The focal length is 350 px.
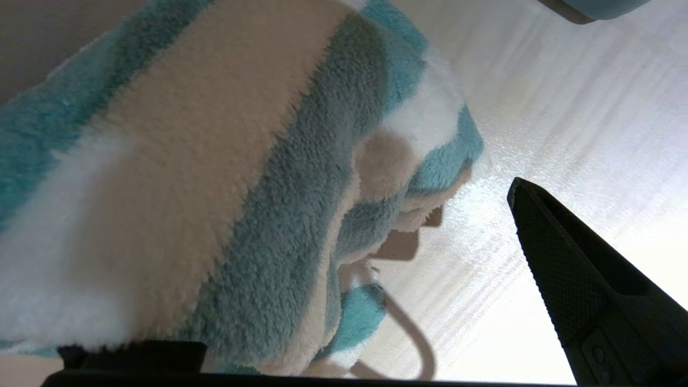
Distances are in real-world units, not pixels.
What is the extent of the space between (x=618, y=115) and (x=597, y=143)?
18 mm

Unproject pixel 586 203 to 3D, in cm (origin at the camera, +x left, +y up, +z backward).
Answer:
(-13.9, -0.3, -19.9)

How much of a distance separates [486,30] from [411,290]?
0.512 ft

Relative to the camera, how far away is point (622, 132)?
0.628 ft

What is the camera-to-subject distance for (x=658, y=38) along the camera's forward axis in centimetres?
18.3

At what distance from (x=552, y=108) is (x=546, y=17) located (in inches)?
1.91

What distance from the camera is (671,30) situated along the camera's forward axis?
18.2 centimetres

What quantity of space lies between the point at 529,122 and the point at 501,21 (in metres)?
0.06

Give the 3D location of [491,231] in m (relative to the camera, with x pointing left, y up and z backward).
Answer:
(-0.087, -0.019, -0.206)

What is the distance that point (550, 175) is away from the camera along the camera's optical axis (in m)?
0.20

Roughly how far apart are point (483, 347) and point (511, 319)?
25 mm

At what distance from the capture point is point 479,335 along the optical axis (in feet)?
0.71

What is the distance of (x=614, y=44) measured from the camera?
186mm

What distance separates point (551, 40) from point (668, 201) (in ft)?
0.37

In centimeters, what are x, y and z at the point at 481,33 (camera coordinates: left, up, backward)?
(-7.6, 9.1, -19.1)

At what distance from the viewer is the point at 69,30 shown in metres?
0.20

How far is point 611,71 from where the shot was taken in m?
0.19

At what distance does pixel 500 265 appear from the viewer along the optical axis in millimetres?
208
